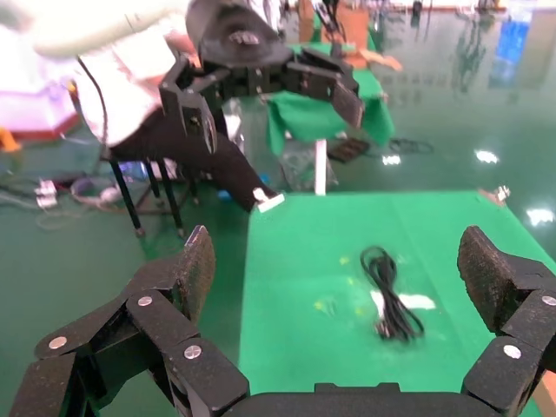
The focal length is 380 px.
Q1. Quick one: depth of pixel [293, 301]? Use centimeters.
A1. I'd estimate 66.1 cm.

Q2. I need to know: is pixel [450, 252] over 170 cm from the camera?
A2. Nope.

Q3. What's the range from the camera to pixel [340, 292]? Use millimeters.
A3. I'd estimate 670 mm.

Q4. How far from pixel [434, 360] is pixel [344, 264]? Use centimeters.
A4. They're about 24.4 cm apart.

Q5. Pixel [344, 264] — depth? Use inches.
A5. That's 28.7 in.

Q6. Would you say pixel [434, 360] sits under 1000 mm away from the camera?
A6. Yep.

